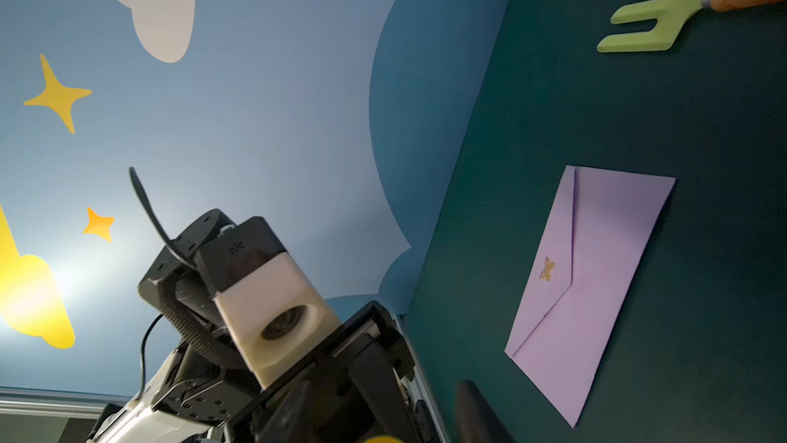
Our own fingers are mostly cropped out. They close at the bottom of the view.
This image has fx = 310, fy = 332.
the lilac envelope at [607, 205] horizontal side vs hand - right
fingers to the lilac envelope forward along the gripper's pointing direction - 22 cm
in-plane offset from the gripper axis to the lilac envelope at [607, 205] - right by 22 cm, then down by 3 cm
